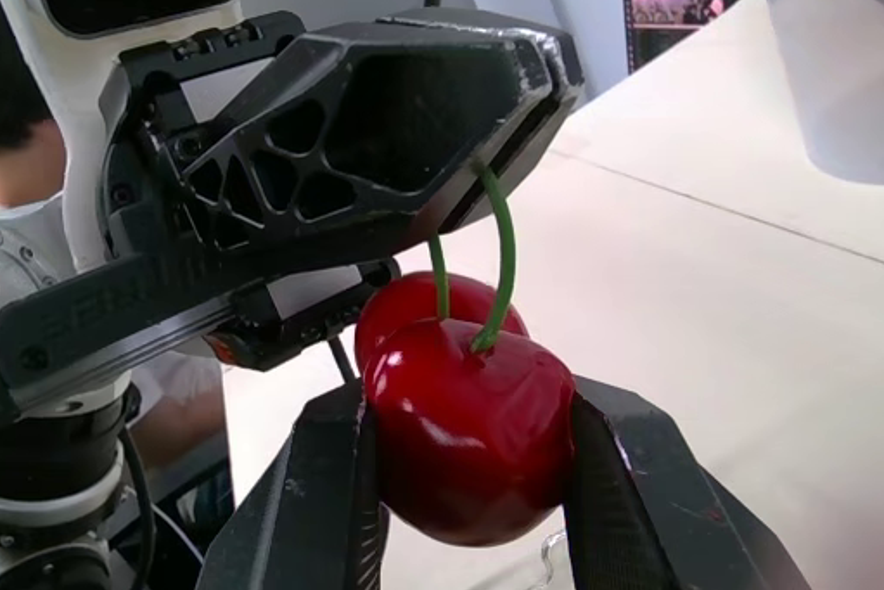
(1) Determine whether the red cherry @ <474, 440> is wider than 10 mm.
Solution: Yes
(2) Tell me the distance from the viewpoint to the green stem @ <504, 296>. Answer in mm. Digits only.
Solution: 85
